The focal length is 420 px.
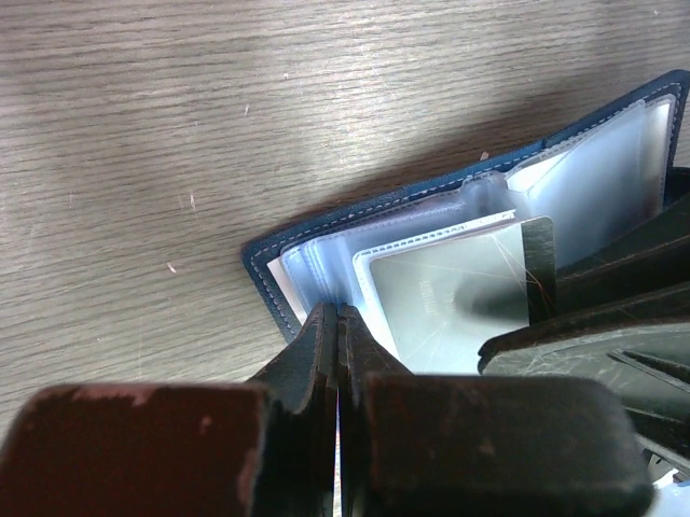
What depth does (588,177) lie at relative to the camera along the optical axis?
0.447 feet

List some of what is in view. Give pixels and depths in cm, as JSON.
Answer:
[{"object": "credit card", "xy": [453, 296], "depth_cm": 13.4}]

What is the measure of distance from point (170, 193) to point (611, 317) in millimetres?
127

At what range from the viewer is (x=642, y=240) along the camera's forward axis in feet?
0.426

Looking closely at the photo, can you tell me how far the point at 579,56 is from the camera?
0.149 meters

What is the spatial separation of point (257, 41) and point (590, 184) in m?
0.112

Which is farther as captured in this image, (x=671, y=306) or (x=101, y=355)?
(x=101, y=355)

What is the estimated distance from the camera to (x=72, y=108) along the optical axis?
104 mm

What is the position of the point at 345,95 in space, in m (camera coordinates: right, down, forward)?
(0.000, -0.050, 0.126)

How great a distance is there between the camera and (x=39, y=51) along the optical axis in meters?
0.097

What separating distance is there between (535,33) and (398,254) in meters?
0.087

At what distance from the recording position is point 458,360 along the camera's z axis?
0.149m

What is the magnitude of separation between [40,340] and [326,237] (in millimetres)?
92

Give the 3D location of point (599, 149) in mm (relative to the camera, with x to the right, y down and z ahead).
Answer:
(80, -35, 133)

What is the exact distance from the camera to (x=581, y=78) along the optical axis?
153mm

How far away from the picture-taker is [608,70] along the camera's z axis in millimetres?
156

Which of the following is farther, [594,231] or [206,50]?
[594,231]

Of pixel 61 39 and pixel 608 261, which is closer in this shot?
pixel 61 39
